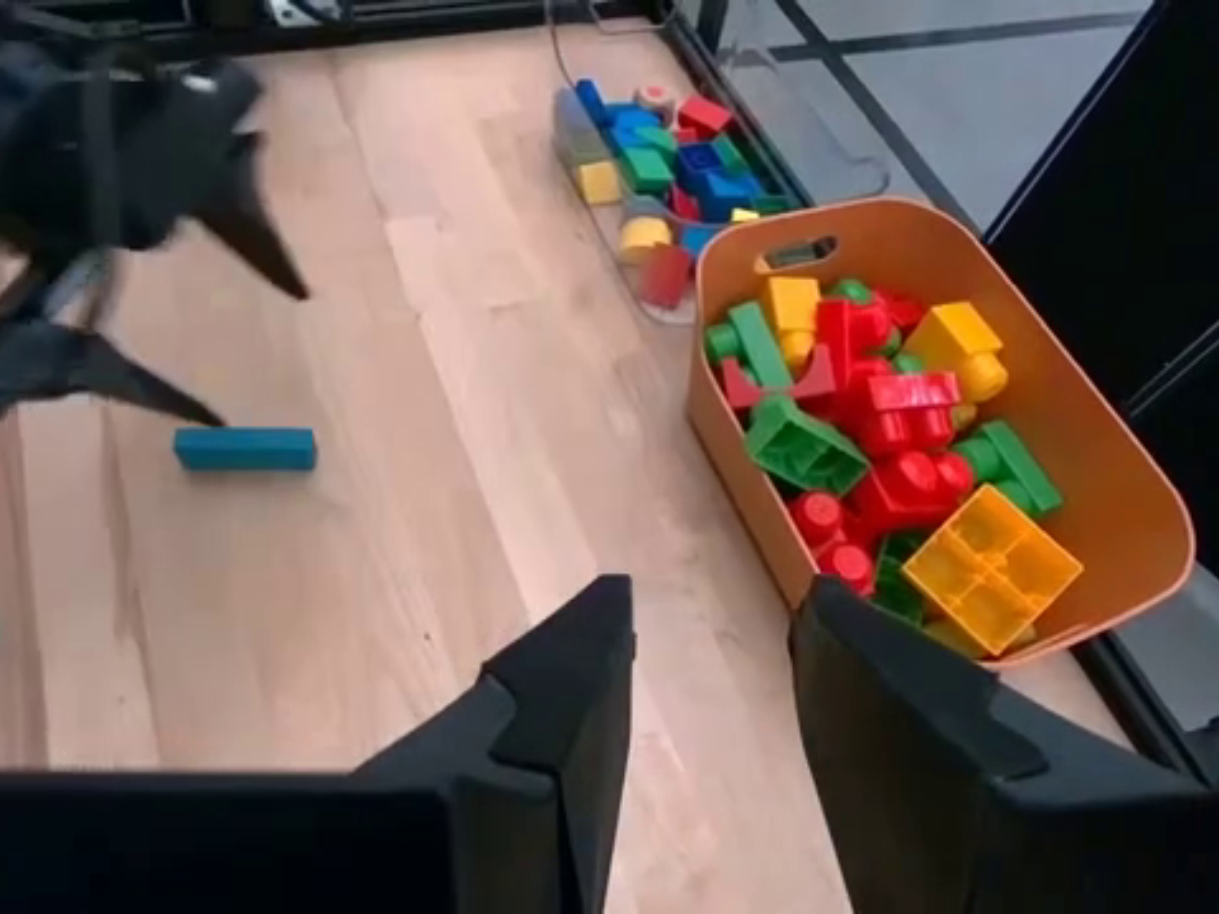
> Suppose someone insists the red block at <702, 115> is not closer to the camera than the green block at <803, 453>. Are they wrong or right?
right
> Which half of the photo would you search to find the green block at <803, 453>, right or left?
right
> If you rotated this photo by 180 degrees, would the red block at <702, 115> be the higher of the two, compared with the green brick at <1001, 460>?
no
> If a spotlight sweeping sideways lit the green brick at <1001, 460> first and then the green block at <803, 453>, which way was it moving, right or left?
left
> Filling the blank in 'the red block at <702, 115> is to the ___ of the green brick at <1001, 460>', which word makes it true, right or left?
left
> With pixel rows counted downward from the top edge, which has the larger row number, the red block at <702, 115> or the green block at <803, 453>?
the green block
